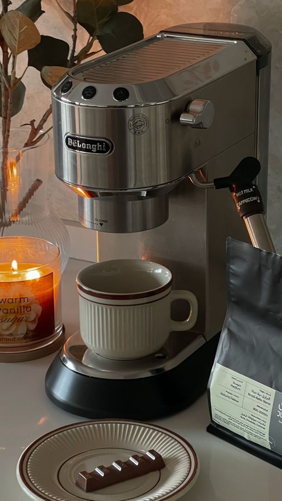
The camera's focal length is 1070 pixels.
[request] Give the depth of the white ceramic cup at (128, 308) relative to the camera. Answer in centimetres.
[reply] I'd say 87 centimetres.
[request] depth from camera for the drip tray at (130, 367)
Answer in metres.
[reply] The drip tray at (130, 367) sits about 0.89 metres away.
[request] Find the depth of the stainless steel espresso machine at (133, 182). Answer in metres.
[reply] 0.82 metres, roughly.
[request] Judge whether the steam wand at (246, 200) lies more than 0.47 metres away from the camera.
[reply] yes
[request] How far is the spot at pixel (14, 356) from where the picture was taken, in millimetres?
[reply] About 981 millimetres from the camera.
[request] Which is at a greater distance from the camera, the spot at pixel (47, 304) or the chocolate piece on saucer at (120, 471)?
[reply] The more distant is the spot at pixel (47, 304).
